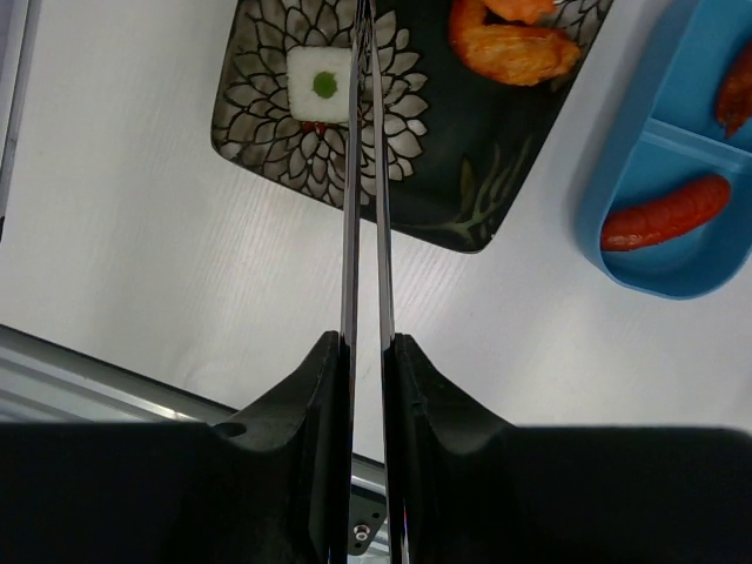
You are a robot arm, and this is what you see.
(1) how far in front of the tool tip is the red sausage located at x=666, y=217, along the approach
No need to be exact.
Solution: ~141 mm
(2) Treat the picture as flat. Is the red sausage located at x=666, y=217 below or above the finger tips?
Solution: Above
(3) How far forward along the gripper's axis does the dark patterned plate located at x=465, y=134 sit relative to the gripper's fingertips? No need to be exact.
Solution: ~182 mm
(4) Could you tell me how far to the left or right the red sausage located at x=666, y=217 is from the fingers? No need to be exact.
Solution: 186 mm right
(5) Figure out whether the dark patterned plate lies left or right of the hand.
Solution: Right
